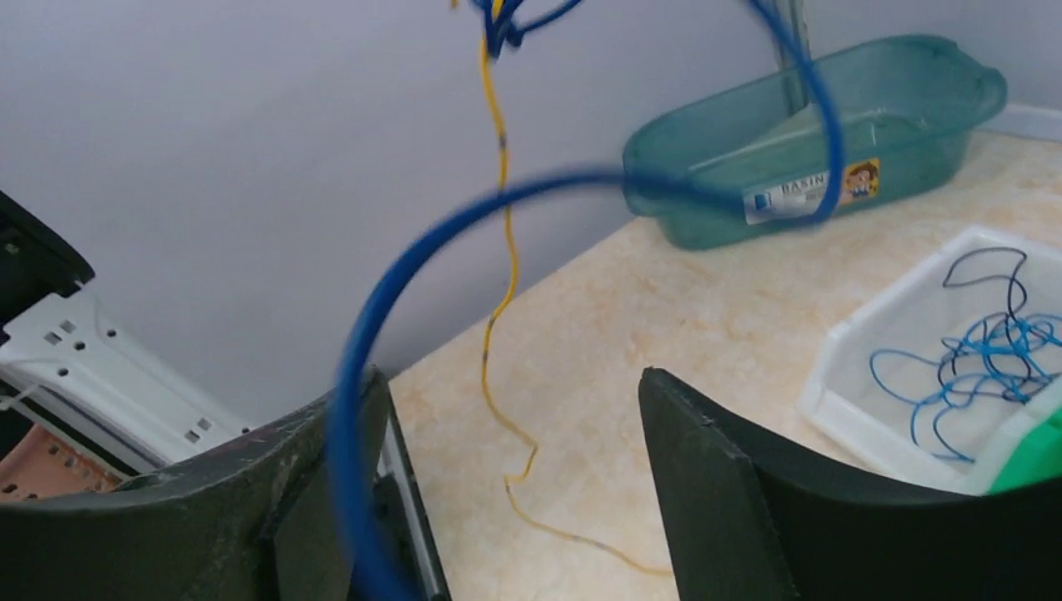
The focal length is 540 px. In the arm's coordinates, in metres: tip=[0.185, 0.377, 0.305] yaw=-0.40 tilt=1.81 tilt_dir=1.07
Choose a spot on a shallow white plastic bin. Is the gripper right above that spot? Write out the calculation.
Shallow white plastic bin: at (923, 312)
Where the gripper would land: below the picture
Offset right in the picture ≈ 0.219 m
Offset up in the picture ≈ 0.204 m
Picture right, in the arm's axes = (cos(yaw), sin(yaw)) = (cos(-0.40), sin(-0.40)) = (0.921, -0.389)
Picture up, in the arm's axes = (-sin(yaw), cos(yaw)) = (0.389, 0.921)
Move = offset right × picture right + offset up × picture up = 0.219 × (0.921, -0.389) + 0.204 × (0.389, 0.921) = (0.281, 0.103) m
Goal = tip + move = (0.185, 0.377) + (0.281, 0.103) = (0.466, 0.480) m
Length of the move = √(0.281² + 0.103²) = 0.299 m
Lined up (within 0.02 m)? 0.299 ≥ 0.02, so no
